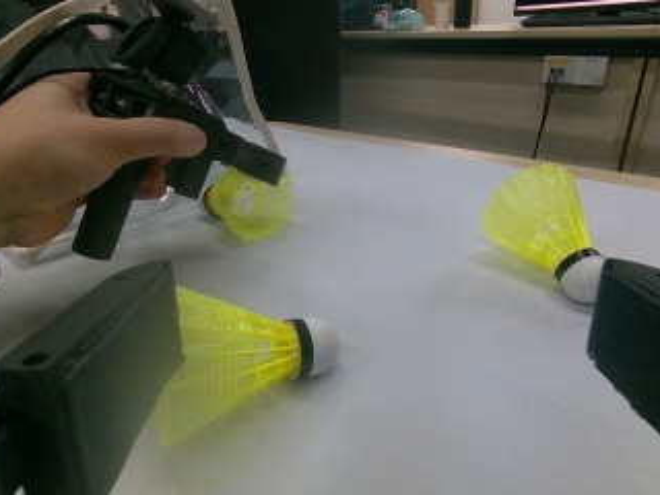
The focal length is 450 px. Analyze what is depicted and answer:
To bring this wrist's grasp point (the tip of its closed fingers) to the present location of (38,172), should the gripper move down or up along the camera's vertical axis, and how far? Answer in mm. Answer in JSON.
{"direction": "up", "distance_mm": 43}

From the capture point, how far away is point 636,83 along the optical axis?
120.9 cm

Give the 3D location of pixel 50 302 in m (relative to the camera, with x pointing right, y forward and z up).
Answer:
(-0.173, 0.281, -0.034)

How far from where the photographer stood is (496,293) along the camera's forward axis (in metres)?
0.26

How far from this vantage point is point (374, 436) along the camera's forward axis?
0.18 metres

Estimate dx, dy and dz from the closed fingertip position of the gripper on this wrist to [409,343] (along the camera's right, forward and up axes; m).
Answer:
(0.028, 0.112, -0.040)

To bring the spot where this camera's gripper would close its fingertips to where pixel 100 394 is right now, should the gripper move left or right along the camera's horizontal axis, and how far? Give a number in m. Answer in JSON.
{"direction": "left", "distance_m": 0.046}

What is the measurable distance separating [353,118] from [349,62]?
220mm

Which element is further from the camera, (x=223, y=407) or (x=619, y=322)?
(x=223, y=407)

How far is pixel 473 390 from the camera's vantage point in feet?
0.64

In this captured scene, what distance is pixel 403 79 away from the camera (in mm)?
1668

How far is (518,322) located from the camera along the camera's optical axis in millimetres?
232

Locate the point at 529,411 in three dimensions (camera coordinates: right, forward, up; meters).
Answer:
(0.082, 0.181, -0.068)

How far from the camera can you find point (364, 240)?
1.078 feet

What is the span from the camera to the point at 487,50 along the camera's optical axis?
56.27 inches

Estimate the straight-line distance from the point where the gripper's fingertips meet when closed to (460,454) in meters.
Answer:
0.10

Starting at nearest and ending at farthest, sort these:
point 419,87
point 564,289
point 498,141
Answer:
point 564,289, point 498,141, point 419,87

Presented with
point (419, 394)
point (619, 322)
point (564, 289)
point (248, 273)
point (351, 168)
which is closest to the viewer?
point (619, 322)

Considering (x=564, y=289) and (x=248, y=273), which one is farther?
(x=248, y=273)

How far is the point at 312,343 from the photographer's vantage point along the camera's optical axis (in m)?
0.20

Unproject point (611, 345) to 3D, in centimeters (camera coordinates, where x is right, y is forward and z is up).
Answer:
(5.5, 8.6, -1.9)

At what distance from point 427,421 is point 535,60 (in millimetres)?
1460

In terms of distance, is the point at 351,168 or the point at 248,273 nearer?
the point at 248,273

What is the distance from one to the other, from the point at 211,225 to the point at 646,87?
1345 mm

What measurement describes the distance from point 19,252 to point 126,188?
0.12 meters

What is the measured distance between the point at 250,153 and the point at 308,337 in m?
0.15

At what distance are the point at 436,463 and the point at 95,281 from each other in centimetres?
24.2
